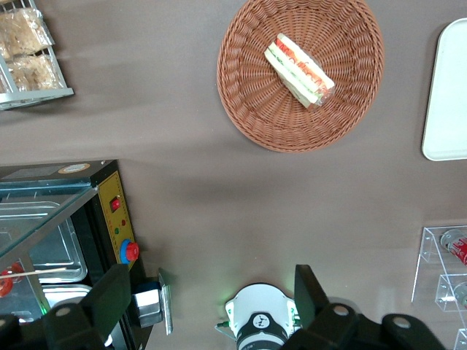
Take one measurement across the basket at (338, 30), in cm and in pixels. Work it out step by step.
True size ≈ 29.1 cm
Edges: (217, 76), (381, 76)
Size in the image = 381 − 217 = 164 px
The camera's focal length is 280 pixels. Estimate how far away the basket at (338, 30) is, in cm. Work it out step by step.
Distance = focal length × true size ÷ size in the image = 280 × 29.1 ÷ 164 = 49.7 cm
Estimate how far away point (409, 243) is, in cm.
68.1
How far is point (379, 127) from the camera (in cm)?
58.6
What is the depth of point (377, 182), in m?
0.629
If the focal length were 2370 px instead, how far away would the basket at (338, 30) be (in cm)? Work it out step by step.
Distance = focal length × true size ÷ size in the image = 2370 × 29.1 ÷ 164 = 420.5 cm
